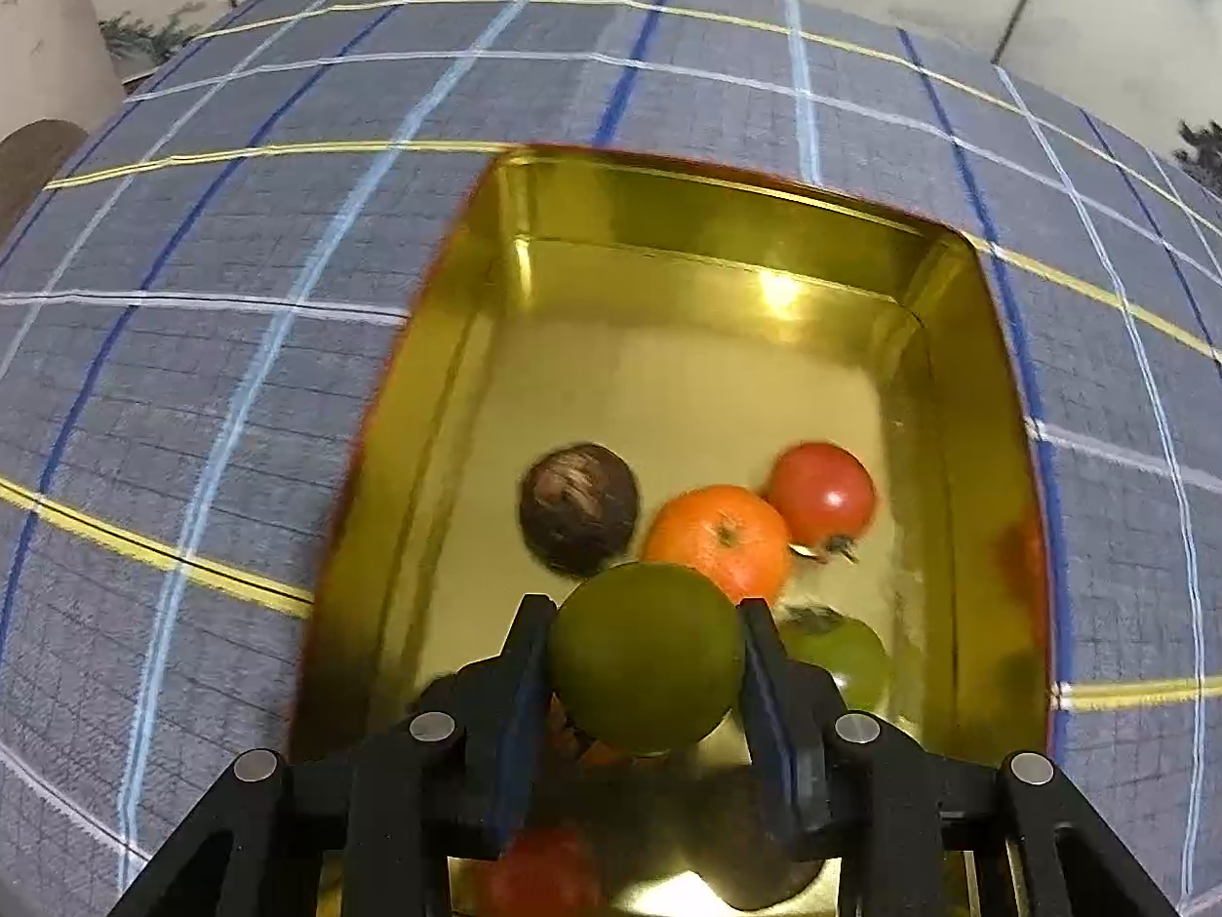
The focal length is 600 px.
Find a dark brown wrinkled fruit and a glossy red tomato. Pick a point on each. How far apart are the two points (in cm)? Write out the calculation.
Dark brown wrinkled fruit: pixel (578, 507), depth ≈ 15.6 cm
Glossy red tomato: pixel (822, 493), depth ≈ 15.9 cm
Offset across the image ≈ 6.6 cm
Depth offset = 15.9 - 15.6 = 0.3 cm
Straight-line distance = sqrt(offset across the image^2 + depth offset^2) = sqrt(6.6^2 + 0.3^2) = 6.6 cm
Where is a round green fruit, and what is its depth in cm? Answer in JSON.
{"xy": [645, 657], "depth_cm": 9.5}
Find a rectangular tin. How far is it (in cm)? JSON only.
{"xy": [1015, 481], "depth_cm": 14.9}
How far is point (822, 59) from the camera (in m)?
0.337
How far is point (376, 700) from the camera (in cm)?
14.7
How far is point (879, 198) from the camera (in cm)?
26.4
